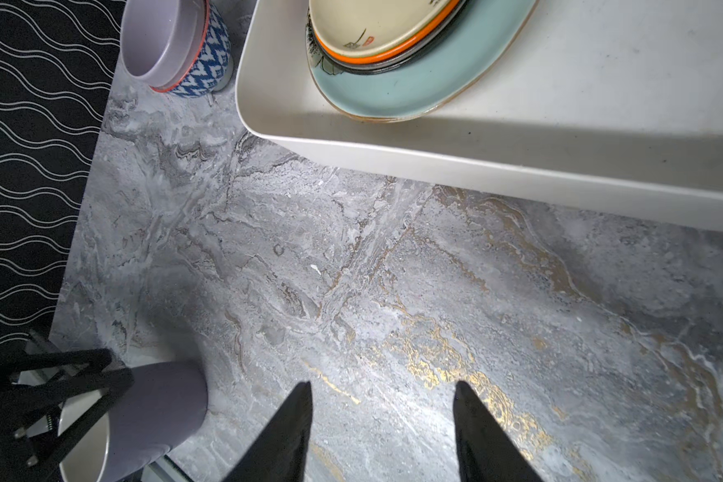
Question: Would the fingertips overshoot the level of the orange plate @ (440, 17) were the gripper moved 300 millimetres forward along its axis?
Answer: Yes.

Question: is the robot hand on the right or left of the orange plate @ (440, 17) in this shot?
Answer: left

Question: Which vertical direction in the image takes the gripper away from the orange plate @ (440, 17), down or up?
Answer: down

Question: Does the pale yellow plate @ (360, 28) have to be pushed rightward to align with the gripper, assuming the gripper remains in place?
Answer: Yes.

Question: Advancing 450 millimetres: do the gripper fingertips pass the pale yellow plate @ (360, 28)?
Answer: Yes.

